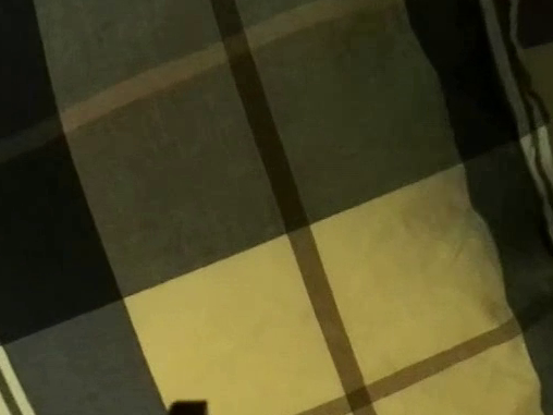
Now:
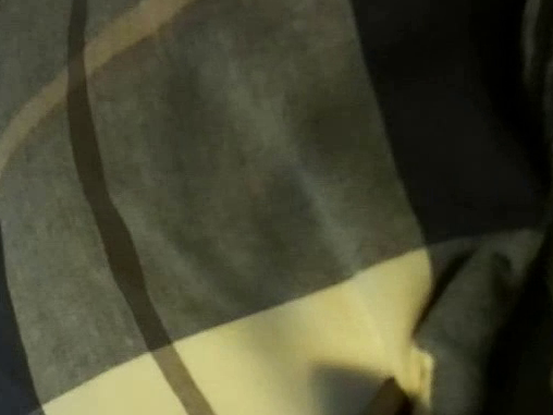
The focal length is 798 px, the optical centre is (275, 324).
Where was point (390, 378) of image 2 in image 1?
moved
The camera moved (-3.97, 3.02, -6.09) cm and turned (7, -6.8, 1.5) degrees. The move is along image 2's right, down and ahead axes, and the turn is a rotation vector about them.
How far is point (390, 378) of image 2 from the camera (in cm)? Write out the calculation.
In image 1: it moved, so can't triangulate
Estimated depth ≈ 15.3 cm
